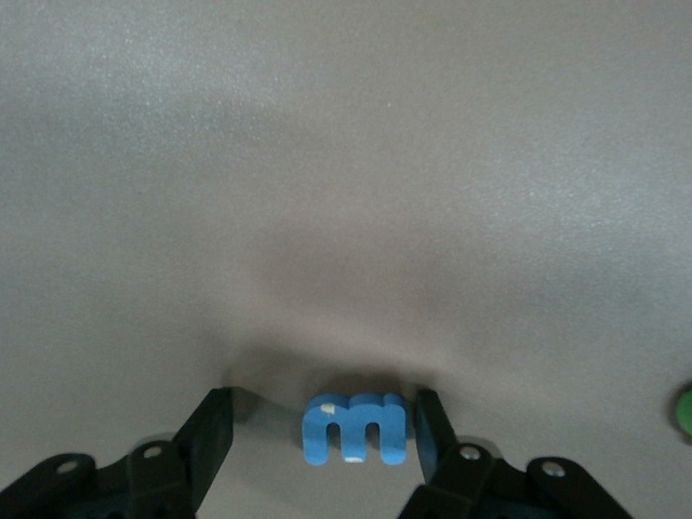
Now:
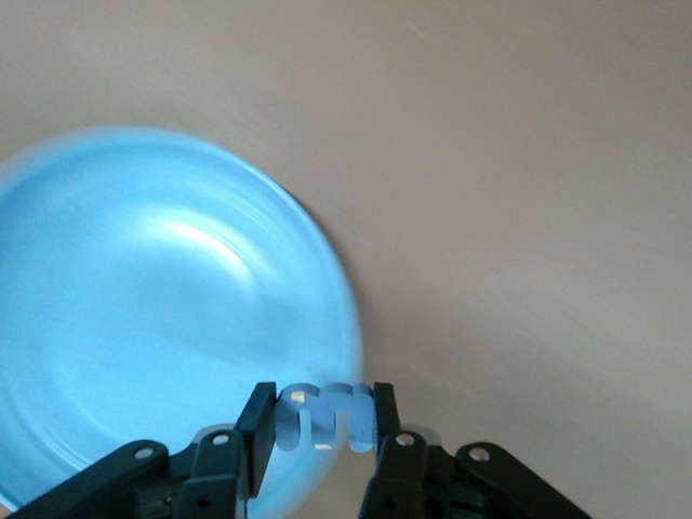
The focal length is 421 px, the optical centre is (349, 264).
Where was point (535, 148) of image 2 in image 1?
out of view
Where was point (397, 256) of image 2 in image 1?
out of view
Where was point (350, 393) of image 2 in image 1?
moved
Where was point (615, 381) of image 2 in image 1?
out of view
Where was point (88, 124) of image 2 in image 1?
out of view
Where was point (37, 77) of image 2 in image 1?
out of view
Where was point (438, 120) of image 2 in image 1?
out of view
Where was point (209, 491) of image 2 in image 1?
on the gripper
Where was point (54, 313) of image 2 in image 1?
out of view
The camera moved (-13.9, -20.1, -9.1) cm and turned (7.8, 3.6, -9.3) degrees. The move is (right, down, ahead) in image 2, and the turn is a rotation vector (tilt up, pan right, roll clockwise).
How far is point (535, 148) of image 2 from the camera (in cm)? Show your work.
Same point in image 1: out of view, so can't triangulate
Depth ≈ 21.4 cm
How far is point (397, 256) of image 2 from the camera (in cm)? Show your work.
Same point in image 1: out of view, so can't triangulate
Depth ≈ 21.6 cm
